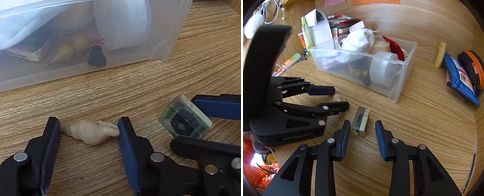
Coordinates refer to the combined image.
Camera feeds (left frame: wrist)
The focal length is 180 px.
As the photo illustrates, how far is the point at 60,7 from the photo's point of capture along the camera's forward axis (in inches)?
3.52

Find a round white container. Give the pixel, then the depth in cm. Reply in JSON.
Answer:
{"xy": [124, 11], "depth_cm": 11.1}

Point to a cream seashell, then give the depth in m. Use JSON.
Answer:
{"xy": [91, 132], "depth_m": 0.119}

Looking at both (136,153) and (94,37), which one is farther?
(94,37)

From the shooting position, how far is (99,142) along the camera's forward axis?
0.399 ft

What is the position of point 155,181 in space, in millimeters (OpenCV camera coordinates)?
(16, 37, 74)

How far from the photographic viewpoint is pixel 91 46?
131 mm

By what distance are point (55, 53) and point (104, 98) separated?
0.052 metres

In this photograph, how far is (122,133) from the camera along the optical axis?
114mm

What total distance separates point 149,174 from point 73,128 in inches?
2.61

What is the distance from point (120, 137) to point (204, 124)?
0.059 m

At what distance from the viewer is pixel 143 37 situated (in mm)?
142

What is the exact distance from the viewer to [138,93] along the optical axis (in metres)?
0.155

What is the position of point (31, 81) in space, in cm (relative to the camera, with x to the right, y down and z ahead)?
(-7.2, -1.2, 13.7)

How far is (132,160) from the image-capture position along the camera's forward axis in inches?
3.47

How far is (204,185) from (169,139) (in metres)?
0.069

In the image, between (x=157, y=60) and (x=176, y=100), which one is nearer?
(x=176, y=100)

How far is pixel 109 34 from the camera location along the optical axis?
0.412ft

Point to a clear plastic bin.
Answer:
(162,50)

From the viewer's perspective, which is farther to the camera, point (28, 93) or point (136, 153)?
point (28, 93)
